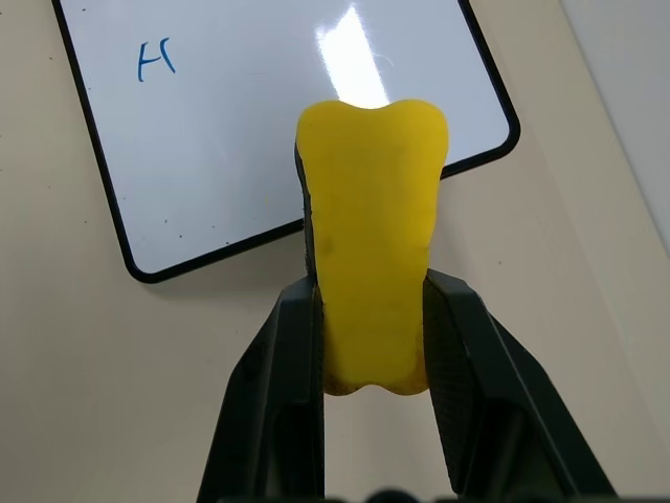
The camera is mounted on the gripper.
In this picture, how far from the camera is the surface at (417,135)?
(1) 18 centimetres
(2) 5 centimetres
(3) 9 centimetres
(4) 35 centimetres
3
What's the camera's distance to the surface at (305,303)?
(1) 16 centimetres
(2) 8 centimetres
2
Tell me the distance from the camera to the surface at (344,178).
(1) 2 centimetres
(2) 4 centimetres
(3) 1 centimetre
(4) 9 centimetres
4
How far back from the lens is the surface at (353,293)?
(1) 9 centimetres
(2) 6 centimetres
1
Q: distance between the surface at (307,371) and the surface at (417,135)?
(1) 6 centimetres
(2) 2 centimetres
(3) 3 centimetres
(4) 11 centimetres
1
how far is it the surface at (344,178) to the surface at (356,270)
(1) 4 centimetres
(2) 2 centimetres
2
